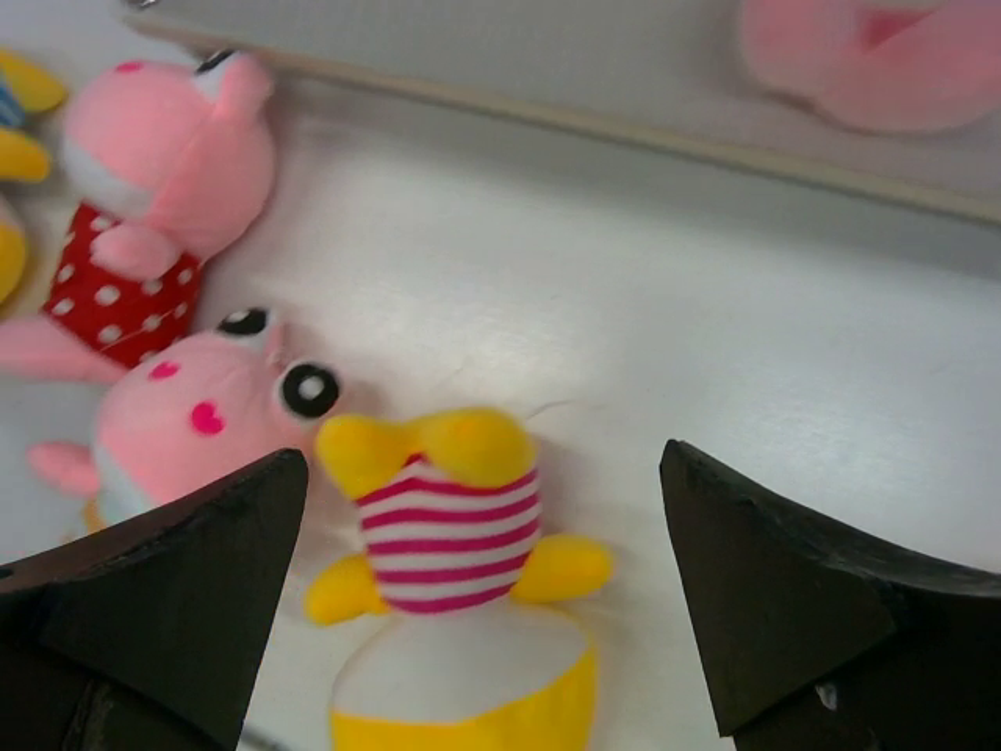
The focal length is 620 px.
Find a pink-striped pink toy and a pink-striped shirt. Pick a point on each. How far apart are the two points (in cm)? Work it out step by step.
Pink-striped pink toy: at (881, 69), depth ≈ 18.7 cm
Pink-striped shirt: at (449, 543), depth ≈ 25.0 cm
Difference in the image plane ≈ 21.2 cm
Depth difference = 25.0 - 18.7 = 6.3 cm
Total distance = √(difference in the image plane² + depth difference²) = √(21.2² + 6.3²) = 22.1 cm
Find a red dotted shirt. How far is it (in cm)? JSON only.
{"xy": [127, 319], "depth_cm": 30.2}
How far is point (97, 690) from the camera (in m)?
0.07
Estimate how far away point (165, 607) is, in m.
0.09
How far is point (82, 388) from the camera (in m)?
0.38
